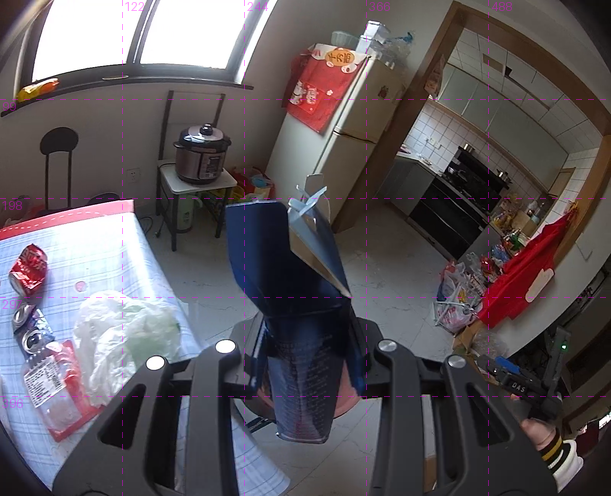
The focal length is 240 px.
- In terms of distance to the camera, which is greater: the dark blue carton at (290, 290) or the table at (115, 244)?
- The table
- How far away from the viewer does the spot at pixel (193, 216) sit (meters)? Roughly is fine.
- 1.4 metres
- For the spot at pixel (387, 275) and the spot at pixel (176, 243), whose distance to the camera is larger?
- The spot at pixel (387, 275)
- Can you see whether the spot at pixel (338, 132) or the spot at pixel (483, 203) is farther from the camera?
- The spot at pixel (483, 203)
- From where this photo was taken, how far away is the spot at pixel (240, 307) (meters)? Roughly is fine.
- 1.2 metres
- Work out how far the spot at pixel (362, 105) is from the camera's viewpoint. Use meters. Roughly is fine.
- 1.1 metres
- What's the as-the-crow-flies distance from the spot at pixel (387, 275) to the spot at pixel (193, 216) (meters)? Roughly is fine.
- 1.6 metres
